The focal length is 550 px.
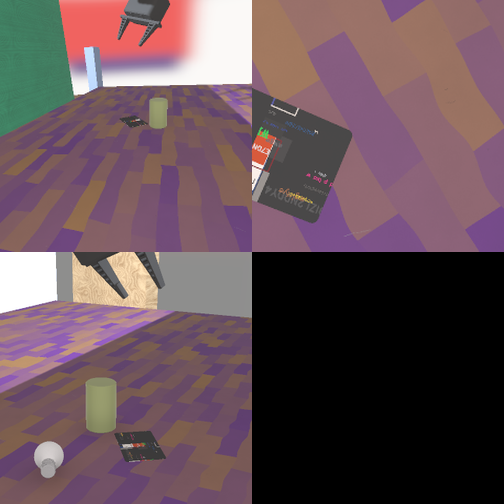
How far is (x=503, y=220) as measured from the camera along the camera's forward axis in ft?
1.084

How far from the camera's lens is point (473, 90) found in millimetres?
327

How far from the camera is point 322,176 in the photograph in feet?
0.995

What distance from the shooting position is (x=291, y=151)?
0.299m
